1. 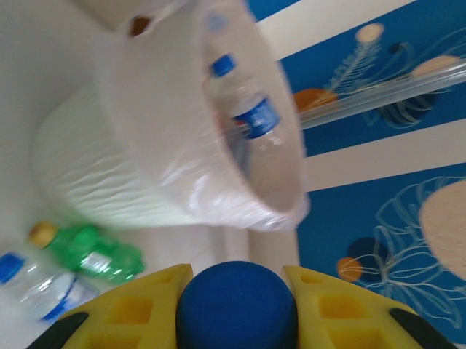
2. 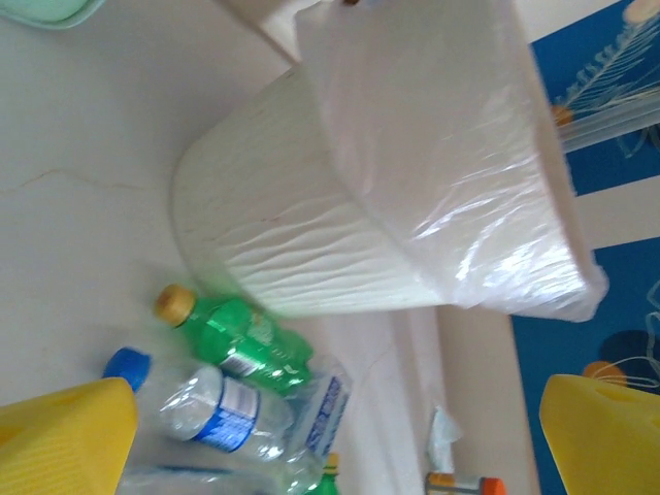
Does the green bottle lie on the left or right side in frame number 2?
left
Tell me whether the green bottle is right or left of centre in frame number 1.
left
